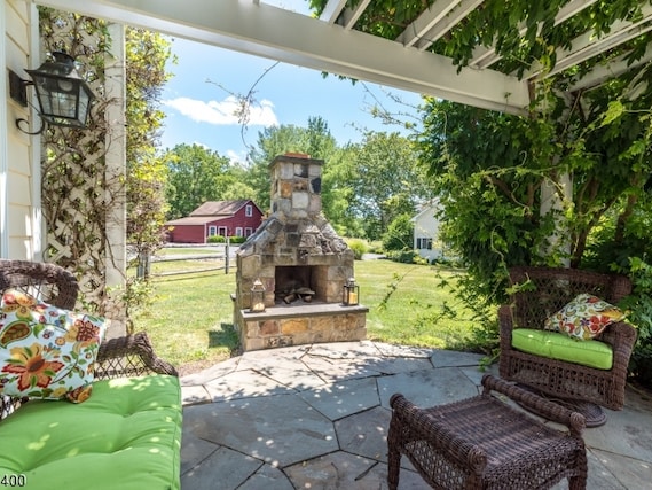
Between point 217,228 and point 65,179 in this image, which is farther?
point 217,228

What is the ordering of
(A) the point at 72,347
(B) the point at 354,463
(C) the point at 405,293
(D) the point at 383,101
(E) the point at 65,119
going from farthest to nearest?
(C) the point at 405,293 > (D) the point at 383,101 > (E) the point at 65,119 > (B) the point at 354,463 > (A) the point at 72,347

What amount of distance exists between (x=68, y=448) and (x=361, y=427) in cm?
149

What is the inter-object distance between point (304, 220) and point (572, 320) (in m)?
2.80

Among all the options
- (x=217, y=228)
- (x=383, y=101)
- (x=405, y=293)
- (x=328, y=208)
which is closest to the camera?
(x=383, y=101)

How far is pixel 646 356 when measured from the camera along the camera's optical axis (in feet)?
8.88

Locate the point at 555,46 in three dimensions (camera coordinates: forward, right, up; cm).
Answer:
(240, 161, 139)

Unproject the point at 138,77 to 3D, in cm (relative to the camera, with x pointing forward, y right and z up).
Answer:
(307, -166, 148)

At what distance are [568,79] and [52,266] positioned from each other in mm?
3800

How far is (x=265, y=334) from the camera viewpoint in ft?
11.9

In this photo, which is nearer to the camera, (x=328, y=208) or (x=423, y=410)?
(x=423, y=410)

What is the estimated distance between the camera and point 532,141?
2.69m

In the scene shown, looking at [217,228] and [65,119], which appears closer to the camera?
[65,119]

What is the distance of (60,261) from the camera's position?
265cm

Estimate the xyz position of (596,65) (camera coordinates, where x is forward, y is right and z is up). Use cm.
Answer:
(264, 210, 139)

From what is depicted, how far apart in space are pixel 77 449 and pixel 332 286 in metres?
3.25

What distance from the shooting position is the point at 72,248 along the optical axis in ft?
8.83

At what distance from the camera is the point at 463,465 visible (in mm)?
1182

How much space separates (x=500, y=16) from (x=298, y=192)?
263 cm

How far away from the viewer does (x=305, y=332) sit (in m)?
3.81

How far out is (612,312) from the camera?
2.20 metres

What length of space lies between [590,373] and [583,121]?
6.53ft

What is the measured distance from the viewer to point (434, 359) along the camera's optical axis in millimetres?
3208
